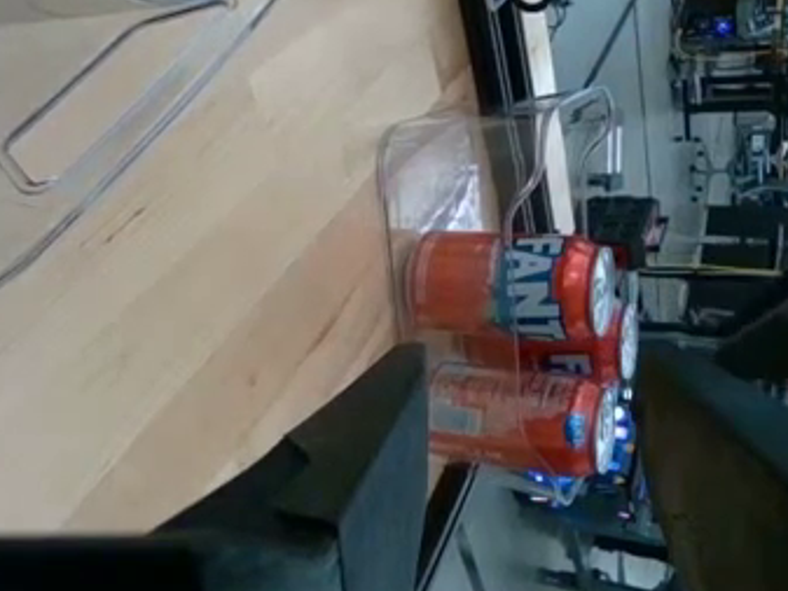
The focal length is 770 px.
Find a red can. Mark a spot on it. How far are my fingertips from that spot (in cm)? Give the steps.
Where the fingertips would meet: pixel (522, 388), depth ≈ 10.9 cm
Red can: pixel (529, 421), depth ≈ 46.6 cm
Forward = object depth - fingertip depth = 46.6 - 10.9 = 35.7 cm
Right of the fingertips ≈ 3.9 cm
Down from the fingertips ≈ 8.1 cm
Total distance = √(forward² + right² + down²) = √(35.7² + 3.9² + 8.1²) = 36.8 cm
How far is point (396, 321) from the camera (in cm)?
49.8
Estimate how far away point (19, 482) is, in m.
0.26
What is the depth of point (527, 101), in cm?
63.8
